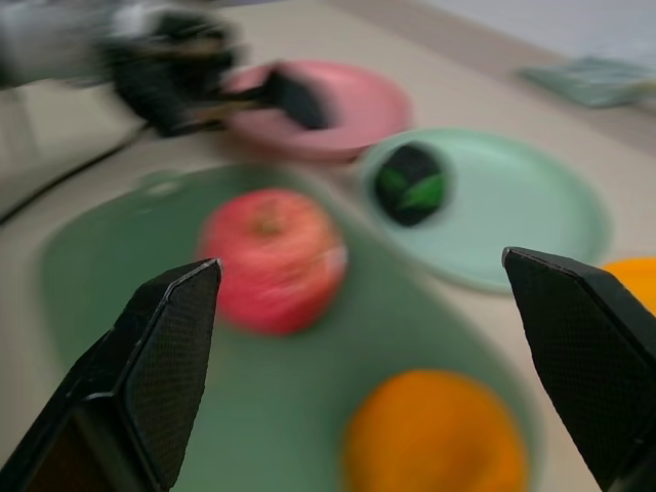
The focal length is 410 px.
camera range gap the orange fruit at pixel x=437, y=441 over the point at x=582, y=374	8 cm
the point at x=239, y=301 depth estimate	21 cm
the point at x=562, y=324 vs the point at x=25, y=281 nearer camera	the point at x=562, y=324
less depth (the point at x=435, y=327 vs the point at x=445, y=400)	the point at x=445, y=400
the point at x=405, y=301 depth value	26 cm
